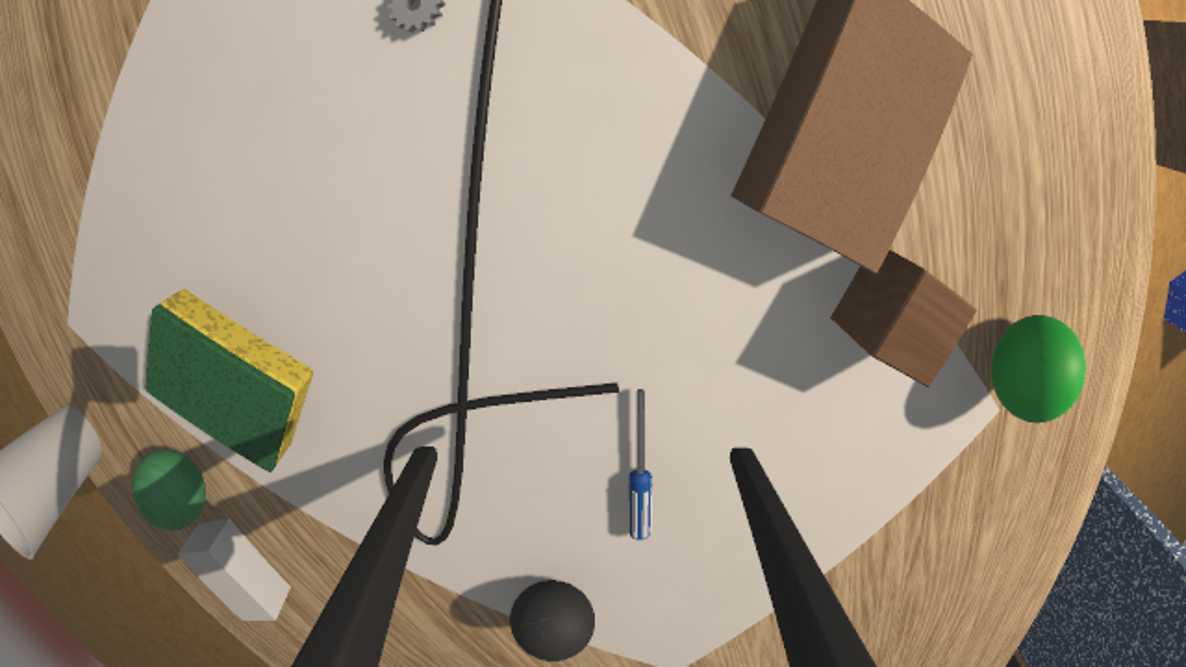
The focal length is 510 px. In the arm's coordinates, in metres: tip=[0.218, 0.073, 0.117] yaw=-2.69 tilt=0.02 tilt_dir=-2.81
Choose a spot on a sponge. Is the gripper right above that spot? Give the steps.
Sponge: at (225, 378)
Going straight down, the gripper lands at: (579, 324)
Gap right in the image ≈ -0.184 m
Gap up in the image ≈ -0.014 m
Image right, in the arm's axes = (cos(yaw), sin(yaw)) = (cos(-2.69), sin(-2.69)) = (-0.900, -0.436)
Image up, in the arm's axes = (-sin(yaw), cos(yaw)) = (0.436, -0.900)
Move = gap right × image right + gap up × image up = -0.184 × (-0.900, -0.436) + (-0.014) × (0.436, -0.900) = (0.159, 0.093) m
Goal = tip + move = (0.218, 0.073) + (0.159, 0.093) = (0.377, 0.166) m
Length of the move = √(0.159² + 0.093²) = 0.184 m
Lined up (within 0.02 m)? 0.184 ≥ 0.02, so no
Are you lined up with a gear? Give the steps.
Gear: at (417, 15)
Going straight down, the gripper lands at: (579, 324)
Gap right in the image ≈ -0.066 m
Gap up in the image ≈ 0.143 m
Image right, in the arm's axes = (cos(yaw), sin(yaw)) = (cos(-2.69), sin(-2.69)) = (-0.900, -0.436)
Image up, in the arm's axes = (-sin(yaw), cos(yaw)) = (0.436, -0.900)
Move = gap right × image right + gap up × image up = -0.066 × (-0.900, -0.436) + 0.143 × (0.436, -0.900) = (0.122, -0.100) m
Goal = tip + move = (0.218, 0.073) + (0.122, -0.100) = (0.340, -0.027) m
Length of the move = √(0.122² + (-0.100)²) = 0.158 m
Lined up (within 0.02 m)? 0.158 ≥ 0.02, so no
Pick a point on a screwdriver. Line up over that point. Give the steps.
Screwdriver: at (640, 480)
Going straight down, the gripper lands at: (579, 324)
Gap right in the image ≈ 0.033 m
Gap up in the image ≈ -0.088 m
Image right, in the arm's axes = (cos(yaw), sin(yaw)) = (cos(-2.69), sin(-2.69)) = (-0.900, -0.436)
Image up, in the arm's axes = (-sin(yaw), cos(yaw)) = (0.436, -0.900)
Move = gap right × image right + gap up × image up = 0.033 × (-0.900, -0.436) + (-0.088) × (0.436, -0.900) = (-0.068, 0.065) m
Goal = tip + move = (0.218, 0.073) + (-0.068, 0.065) = (0.150, 0.138) m
Length of the move = √((-0.068)² + 0.065²) = 0.094 m
Already lined up (within 0.02 m)? 0.094 ≥ 0.02, so no
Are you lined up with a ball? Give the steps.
Ball: at (553, 621)
Going straight down, the gripper lands at: (579, 324)
Gap right in the image ≈ -0.018 m
Gap up in the image ≈ -0.177 m
Image right, in the arm's axes = (cos(yaw), sin(yaw)) = (cos(-2.69), sin(-2.69)) = (-0.900, -0.436)
Image up, in the arm's axes = (-sin(yaw), cos(yaw)) = (0.436, -0.900)
Move = gap right × image right + gap up × image up = -0.018 × (-0.900, -0.436) + (-0.177) × (0.436, -0.900) = (-0.061, 0.167) m
Goal = tip + move = (0.218, 0.073) + (-0.061, 0.167) = (0.157, 0.240) m
Length of the move = √((-0.061)² + 0.167²) = 0.178 m
Lined up (within 0.02 m)? 0.178 ≥ 0.02, so no
